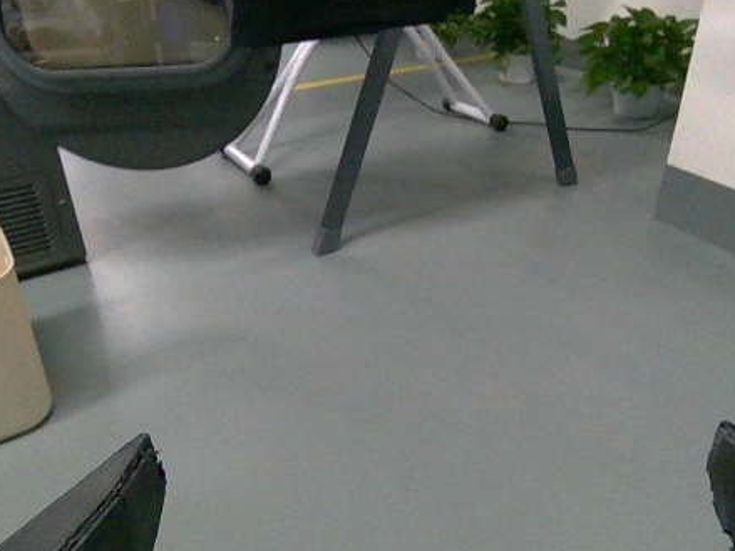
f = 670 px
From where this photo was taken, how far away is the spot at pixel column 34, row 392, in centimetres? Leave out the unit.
89.3
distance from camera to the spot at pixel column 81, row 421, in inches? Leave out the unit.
35.7
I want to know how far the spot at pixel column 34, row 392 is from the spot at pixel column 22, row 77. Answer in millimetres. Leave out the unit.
484
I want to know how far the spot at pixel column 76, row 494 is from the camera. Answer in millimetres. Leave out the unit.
83
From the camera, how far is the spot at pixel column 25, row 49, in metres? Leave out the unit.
1.009
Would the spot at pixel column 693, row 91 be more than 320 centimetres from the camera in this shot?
Nope.
